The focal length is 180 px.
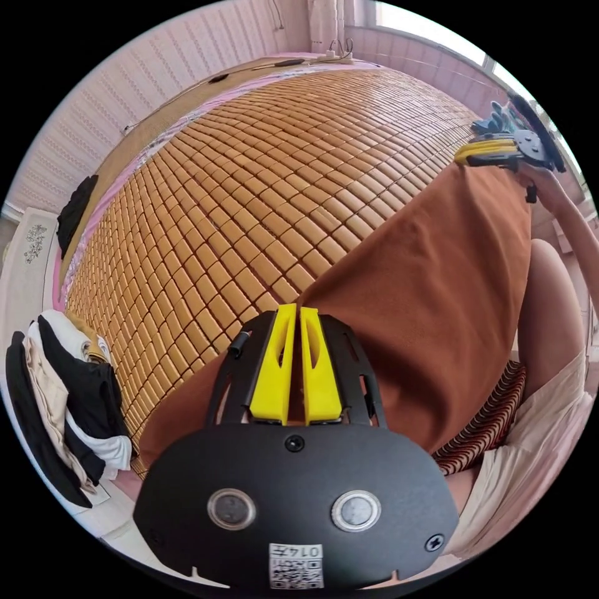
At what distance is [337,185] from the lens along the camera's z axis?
0.751 feet

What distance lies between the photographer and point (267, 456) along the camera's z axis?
0.042m

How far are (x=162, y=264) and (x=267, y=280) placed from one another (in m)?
0.200

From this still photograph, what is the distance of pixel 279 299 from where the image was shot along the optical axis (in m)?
0.215

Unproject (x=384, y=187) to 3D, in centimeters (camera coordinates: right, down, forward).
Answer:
(13.2, -18.8, 22.2)

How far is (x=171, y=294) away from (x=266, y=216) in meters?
0.190

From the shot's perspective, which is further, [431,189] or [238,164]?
[238,164]

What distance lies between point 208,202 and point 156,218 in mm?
137

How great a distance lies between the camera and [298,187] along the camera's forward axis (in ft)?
0.770

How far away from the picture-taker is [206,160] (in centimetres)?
26.5

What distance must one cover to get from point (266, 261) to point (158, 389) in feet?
0.908

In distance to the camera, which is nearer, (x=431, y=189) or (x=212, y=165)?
(x=431, y=189)

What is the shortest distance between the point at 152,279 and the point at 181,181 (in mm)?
218

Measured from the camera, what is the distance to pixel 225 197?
0.244 meters

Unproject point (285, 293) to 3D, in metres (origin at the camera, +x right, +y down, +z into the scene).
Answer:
(-0.020, -0.016, 0.215)

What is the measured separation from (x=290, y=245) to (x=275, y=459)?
8.70 inches

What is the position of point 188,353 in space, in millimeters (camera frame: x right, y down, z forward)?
(-162, 67, 218)

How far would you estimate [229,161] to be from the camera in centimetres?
25.6

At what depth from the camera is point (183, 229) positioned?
0.245 m

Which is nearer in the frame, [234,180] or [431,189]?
[431,189]

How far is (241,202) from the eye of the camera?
24.0cm
